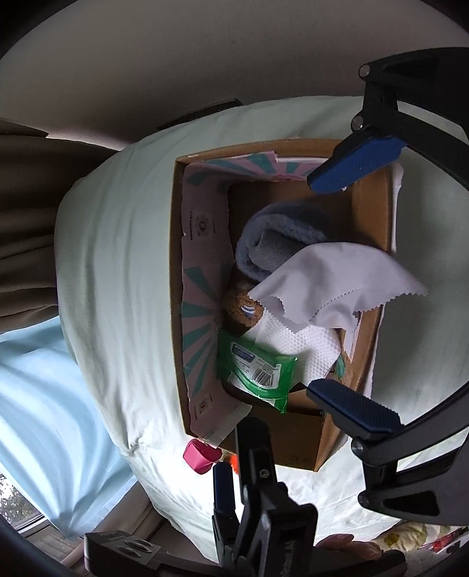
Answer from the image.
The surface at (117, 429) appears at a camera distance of 0.456 metres.
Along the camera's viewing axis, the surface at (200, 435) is 0.221 metres out.
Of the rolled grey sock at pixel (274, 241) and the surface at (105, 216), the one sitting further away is the surface at (105, 216).
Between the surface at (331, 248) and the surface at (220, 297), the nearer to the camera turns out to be the surface at (331, 248).
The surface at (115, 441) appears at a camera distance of 0.470 metres.
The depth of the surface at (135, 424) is 0.448 metres.
